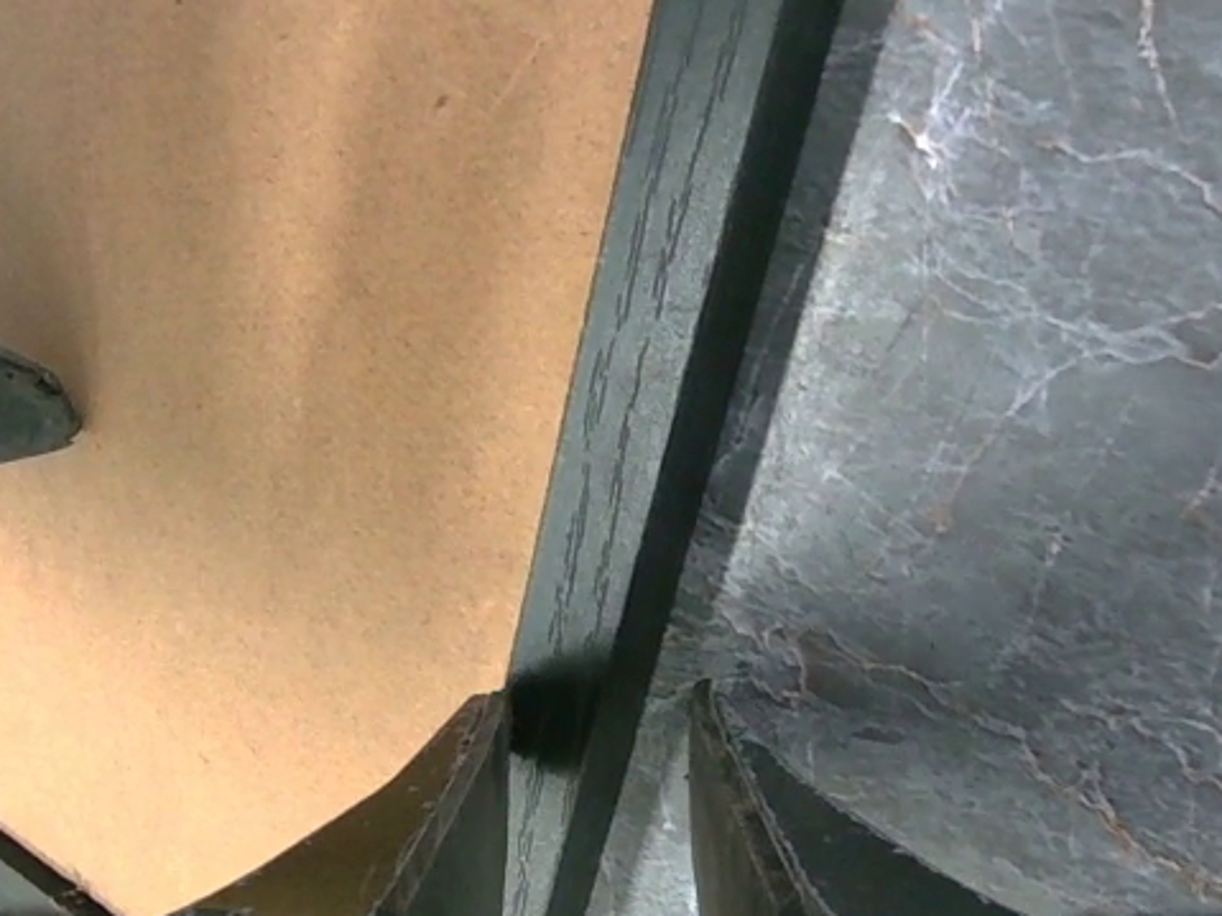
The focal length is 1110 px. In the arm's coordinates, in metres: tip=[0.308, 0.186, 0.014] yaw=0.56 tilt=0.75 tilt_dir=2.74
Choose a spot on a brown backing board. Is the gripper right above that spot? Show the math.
Brown backing board: at (238, 184)
Where the gripper would land: (602, 712)
Gap right in the picture ≈ -0.061 m
Gap up in the picture ≈ 0.069 m
Picture right, in the arm's axes = (cos(yaw), sin(yaw)) = (cos(0.56), sin(0.56)) = (0.847, 0.531)
Picture up, in the arm's axes = (-sin(yaw), cos(yaw)) = (-0.531, 0.847)
Move = gap right × picture right + gap up × picture up = -0.061 × (0.847, 0.531) + 0.069 × (-0.531, 0.847) = (-0.088, 0.026) m
Goal = tip + move = (0.308, 0.186) + (-0.088, 0.026) = (0.220, 0.212) m
Length of the move = √((-0.088)² + 0.026²) = 0.092 m
Lined up (within 0.02 m)? 0.092 ≥ 0.02, so no
